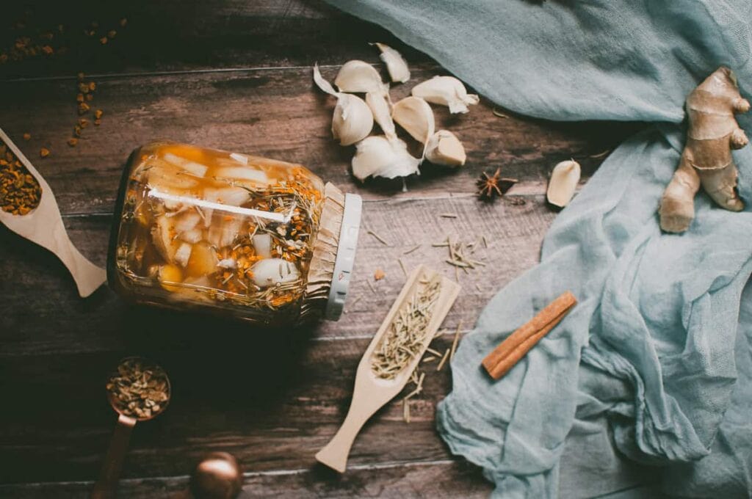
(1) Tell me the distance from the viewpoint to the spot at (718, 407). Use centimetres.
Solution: 51.0 cm
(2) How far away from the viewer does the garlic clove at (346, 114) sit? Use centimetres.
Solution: 50.9 cm
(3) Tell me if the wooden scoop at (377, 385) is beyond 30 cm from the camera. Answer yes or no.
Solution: Yes
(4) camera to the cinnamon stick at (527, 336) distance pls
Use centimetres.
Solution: 52.3 cm
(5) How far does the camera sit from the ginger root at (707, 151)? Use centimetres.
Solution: 51.2 cm
